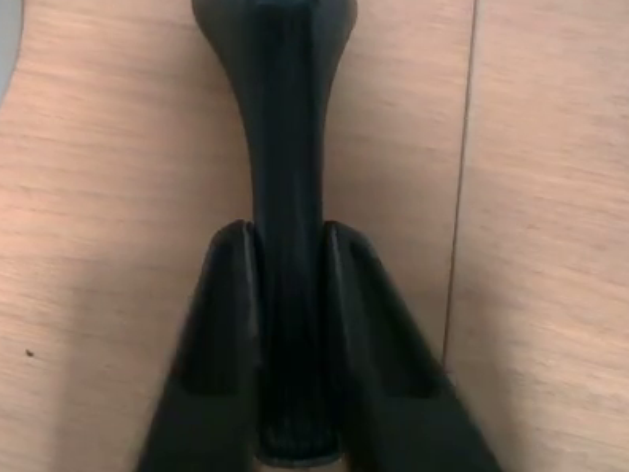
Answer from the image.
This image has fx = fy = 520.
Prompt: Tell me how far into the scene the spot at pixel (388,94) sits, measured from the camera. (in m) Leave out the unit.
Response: 0.173

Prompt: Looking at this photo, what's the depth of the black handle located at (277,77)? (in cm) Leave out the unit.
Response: 13.6

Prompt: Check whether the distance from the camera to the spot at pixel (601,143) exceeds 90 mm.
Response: Yes.

